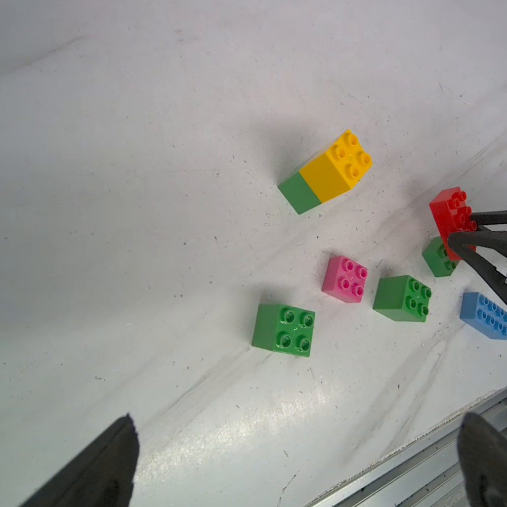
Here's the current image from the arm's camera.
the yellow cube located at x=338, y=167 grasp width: 0.032 meters
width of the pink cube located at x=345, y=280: 0.036 meters
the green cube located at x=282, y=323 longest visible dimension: 0.044 meters
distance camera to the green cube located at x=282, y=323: 0.237 meters
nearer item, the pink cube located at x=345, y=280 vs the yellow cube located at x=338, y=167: the yellow cube
